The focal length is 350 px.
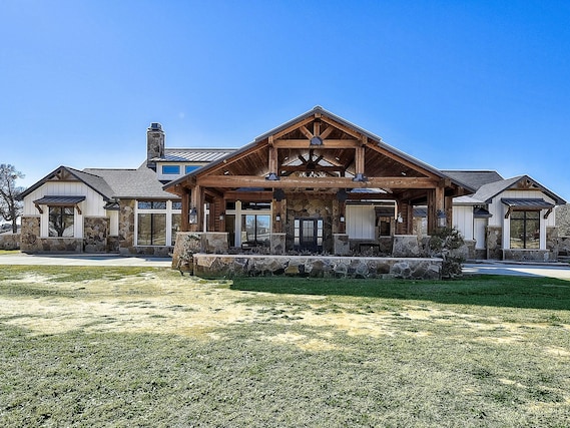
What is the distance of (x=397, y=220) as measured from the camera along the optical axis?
52.1ft

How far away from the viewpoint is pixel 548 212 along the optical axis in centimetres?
1859

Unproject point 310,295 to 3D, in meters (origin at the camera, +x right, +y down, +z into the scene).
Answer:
(0.56, 1.81, 7.82)

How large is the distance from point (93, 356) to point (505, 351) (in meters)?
4.71

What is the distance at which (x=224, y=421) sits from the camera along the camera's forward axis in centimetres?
257

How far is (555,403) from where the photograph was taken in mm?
2874

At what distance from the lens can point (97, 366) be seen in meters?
3.56

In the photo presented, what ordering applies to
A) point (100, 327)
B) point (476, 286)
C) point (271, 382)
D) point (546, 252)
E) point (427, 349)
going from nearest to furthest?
point (271, 382) < point (427, 349) < point (100, 327) < point (476, 286) < point (546, 252)

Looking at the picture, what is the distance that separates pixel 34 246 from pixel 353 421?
22800 mm

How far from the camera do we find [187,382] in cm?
321

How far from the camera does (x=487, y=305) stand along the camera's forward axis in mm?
6823

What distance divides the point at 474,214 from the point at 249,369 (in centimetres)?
1916

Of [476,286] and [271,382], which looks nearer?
[271,382]

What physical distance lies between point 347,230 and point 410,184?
8.41 meters

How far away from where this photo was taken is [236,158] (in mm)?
11227

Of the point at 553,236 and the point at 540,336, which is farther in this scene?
the point at 553,236

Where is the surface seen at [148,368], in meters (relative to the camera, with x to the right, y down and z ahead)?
(-1.37, 1.55, 3.53)

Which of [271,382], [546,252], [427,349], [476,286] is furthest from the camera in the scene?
[546,252]

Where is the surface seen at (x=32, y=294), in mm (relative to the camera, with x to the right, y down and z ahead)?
(-5445, 1726, 7625)

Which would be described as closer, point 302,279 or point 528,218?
point 302,279

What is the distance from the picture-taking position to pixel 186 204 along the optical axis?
13.4 m

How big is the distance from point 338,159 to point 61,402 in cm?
1309

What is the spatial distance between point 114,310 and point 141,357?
2741mm
